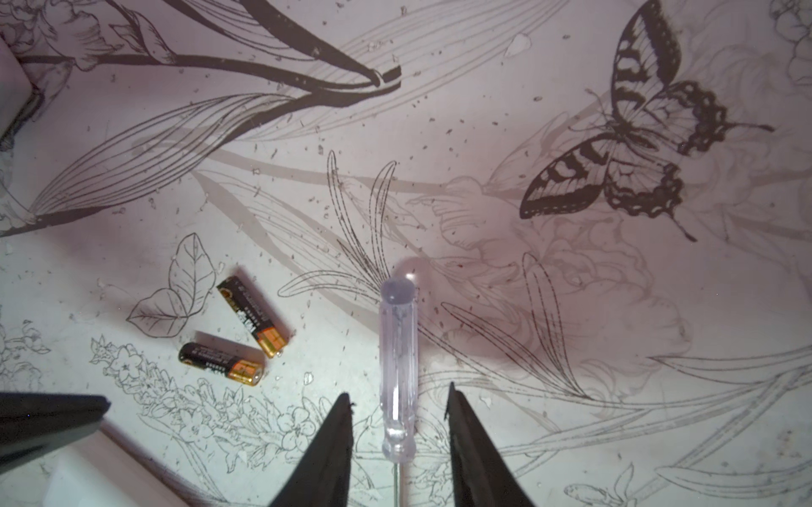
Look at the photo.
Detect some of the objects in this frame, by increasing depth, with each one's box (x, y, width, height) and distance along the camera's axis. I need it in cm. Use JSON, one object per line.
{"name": "clear screwdriver", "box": [379, 277, 39, 230], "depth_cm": 13.6}
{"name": "black orange battery", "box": [217, 276, 70, 82], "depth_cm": 13.9}
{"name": "black orange battery", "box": [178, 343, 85, 43], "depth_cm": 14.5}
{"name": "white plastic object", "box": [42, 431, 146, 76], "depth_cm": 17.0}

